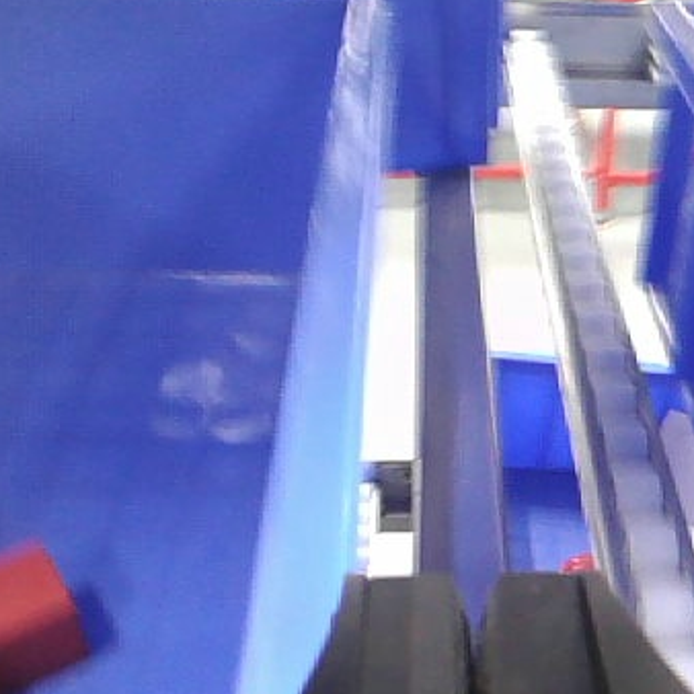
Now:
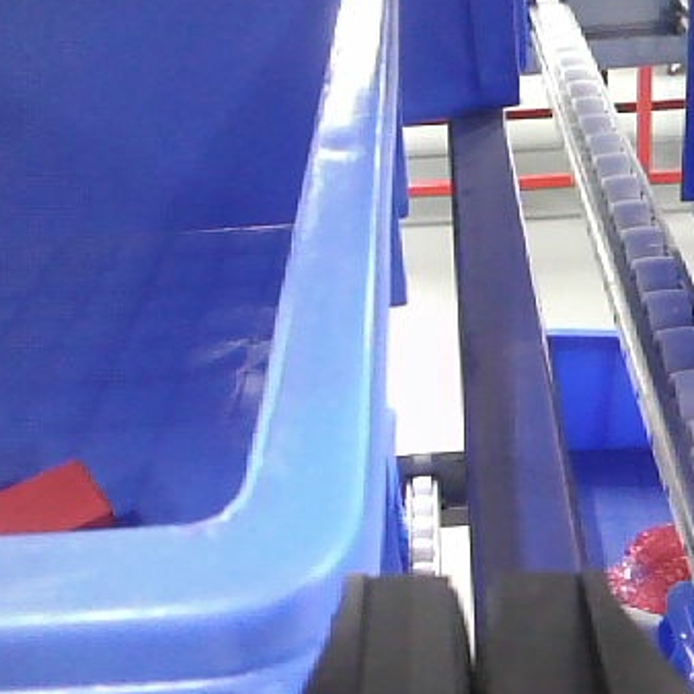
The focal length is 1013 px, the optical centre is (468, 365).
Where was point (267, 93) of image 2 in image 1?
[247, 152]
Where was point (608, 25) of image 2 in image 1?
[581, 64]
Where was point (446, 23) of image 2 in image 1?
[426, 84]
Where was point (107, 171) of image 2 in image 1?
[81, 211]
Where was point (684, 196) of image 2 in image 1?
[640, 274]
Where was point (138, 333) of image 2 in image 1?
[103, 385]
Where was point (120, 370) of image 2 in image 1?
[83, 426]
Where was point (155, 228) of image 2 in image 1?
[123, 268]
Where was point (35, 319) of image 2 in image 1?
[0, 360]
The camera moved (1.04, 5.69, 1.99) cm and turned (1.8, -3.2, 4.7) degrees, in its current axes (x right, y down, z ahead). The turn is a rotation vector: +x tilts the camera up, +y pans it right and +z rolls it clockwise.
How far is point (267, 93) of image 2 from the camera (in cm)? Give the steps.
Match in image 1: (247, 152)
Lens distortion: small
Corrected for the turn = (247, 152) rotated by (-1.8, 3.2, -4.7) degrees = (292, 203)
Parallax in y = 203 − 93 = 110 px
Pixels from centre = 203 − 365 = -162 px
Depth = (focal length × move down − pixels from centre × move ahead) / parallax = (1013 × 5.69 − (-162) × 1.99) / 110 = (5763.97 − (-322.38)) / 110 = 6086.35 / 110 = 55.3 cm
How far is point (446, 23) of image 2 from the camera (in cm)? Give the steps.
Match in image 1: (426, 84)
Lens distortion: small
Corrected for the turn = (426, 84) rotated by (-1.8, 3.2, -4.7) degrees = (461, 120)
Parallax in y = 120 − 23 = 97 px
Pixels from centre = 120 − 365 = -245 px
Depth = (focal length × move down − pixels from centre × move ahead) / parallax = (1013 × 5.69 − (-245) × 1.99) / 97 = (5763.97 − (-487.55)) / 97 = 6251.52 / 97 = 64.4 cm
